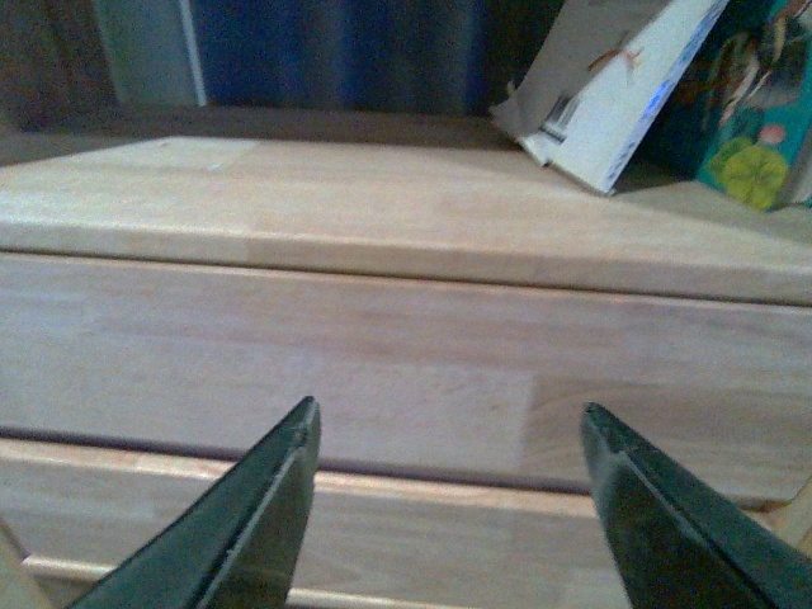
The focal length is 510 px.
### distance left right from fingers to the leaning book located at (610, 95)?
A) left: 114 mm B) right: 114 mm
B

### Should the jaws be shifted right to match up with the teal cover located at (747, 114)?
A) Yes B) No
A

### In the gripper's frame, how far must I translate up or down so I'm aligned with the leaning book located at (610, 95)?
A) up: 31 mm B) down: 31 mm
A

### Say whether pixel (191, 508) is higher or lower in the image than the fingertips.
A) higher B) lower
B

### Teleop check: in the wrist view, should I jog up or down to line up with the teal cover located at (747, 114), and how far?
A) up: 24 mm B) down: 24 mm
A

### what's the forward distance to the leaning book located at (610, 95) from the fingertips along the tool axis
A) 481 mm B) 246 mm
B

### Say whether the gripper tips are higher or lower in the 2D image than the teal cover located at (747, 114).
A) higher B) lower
B

